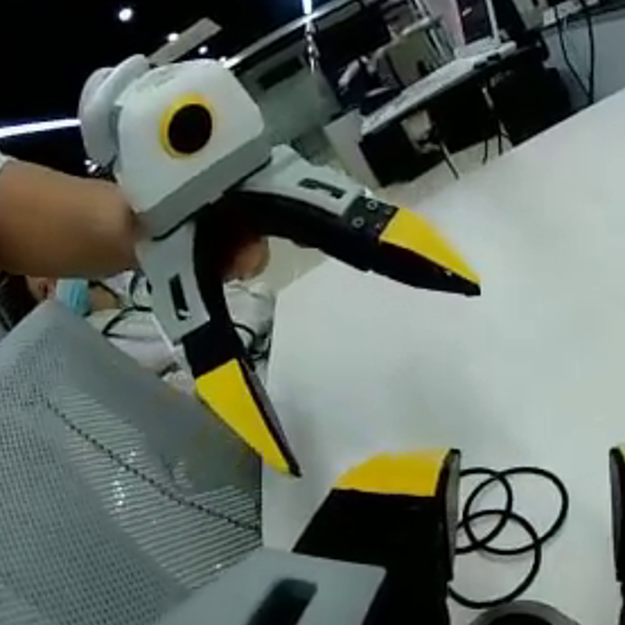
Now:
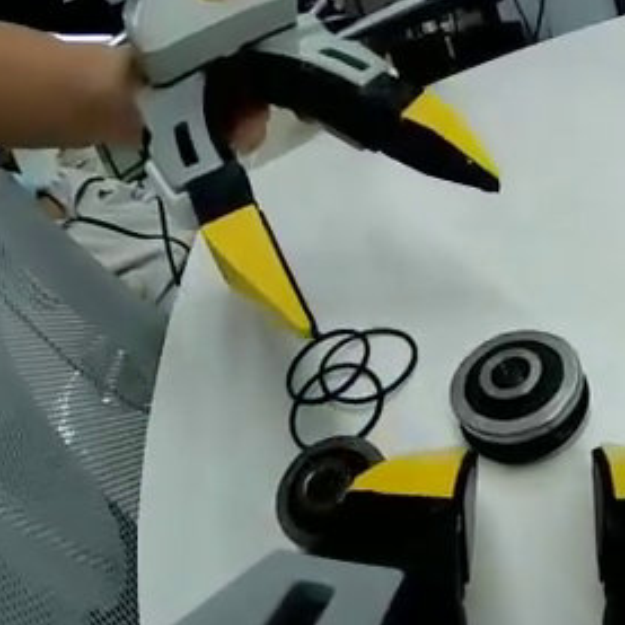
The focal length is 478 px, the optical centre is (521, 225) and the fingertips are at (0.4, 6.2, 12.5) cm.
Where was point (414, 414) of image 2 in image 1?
[577, 562]
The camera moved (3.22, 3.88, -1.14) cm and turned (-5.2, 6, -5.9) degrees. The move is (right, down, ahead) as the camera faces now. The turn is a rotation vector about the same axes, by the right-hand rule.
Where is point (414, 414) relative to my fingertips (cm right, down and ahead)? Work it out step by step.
In image 1: (577, 562)
Lens distortion: too large to triangulate
Depth by eye: about 15.9 cm
Right of the camera: about -3.8 cm
Down from the camera: about 6.8 cm
Offset = (right, down, depth) - fingertips = (-3.8, 6.8, 15.9) - (0.4, 6.2, 12.5) = (-4.2, 0.6, 3.4) cm
Would closing now pinch that exact spot? no
